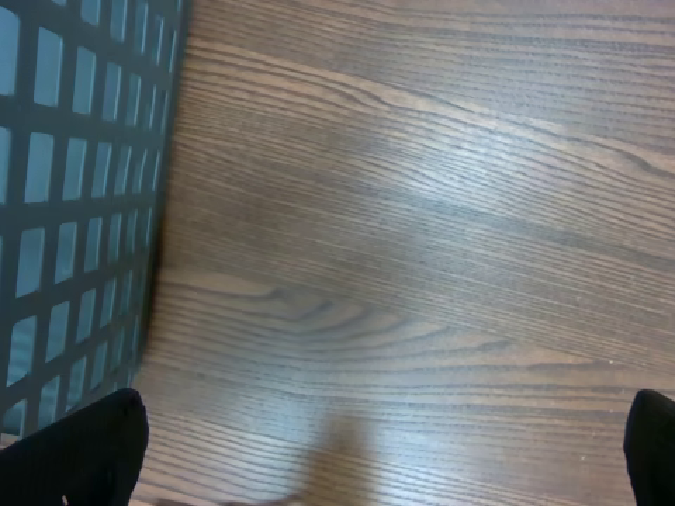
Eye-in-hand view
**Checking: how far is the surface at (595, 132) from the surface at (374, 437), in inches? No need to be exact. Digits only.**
11

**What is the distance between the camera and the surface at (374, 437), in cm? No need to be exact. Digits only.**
36

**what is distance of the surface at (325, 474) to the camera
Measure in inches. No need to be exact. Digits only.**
15

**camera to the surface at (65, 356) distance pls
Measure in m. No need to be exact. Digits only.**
0.23

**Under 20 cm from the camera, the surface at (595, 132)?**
No

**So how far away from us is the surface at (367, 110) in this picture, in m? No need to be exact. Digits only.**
0.33

